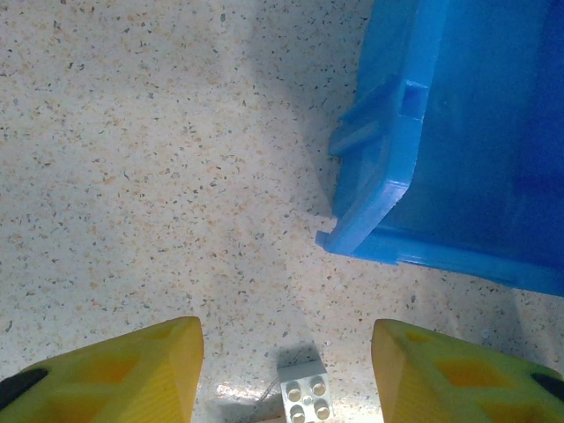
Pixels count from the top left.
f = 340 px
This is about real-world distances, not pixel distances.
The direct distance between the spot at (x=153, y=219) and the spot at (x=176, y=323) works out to 0.154 m.
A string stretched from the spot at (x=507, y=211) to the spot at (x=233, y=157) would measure 0.197 m.
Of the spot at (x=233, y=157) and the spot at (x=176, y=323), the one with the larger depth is the spot at (x=233, y=157).
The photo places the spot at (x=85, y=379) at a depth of 0.064 m.
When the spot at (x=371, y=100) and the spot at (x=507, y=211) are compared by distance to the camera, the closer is the spot at (x=371, y=100).
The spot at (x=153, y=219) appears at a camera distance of 0.224 m.
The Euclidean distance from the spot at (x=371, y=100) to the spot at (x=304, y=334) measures 0.162 m.
